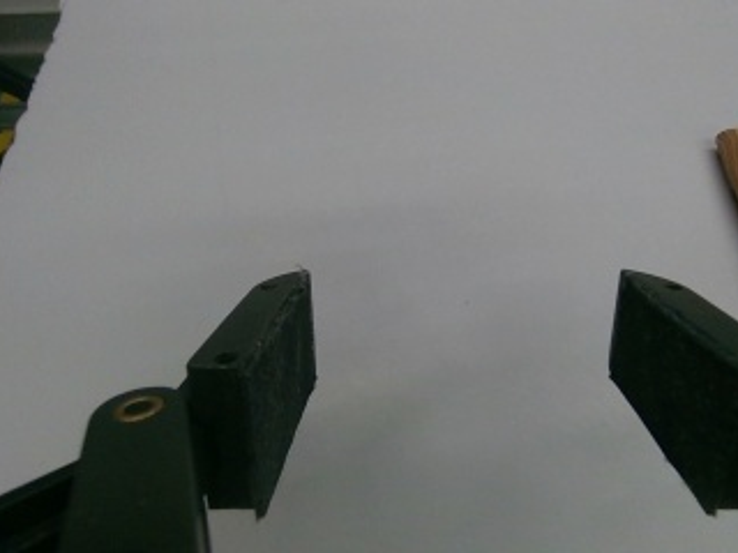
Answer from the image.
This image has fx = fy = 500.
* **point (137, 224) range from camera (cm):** 17.1
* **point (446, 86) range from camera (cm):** 22.0
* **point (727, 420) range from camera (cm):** 6.6
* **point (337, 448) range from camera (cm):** 12.7
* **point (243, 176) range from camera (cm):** 18.5
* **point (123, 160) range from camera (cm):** 19.0
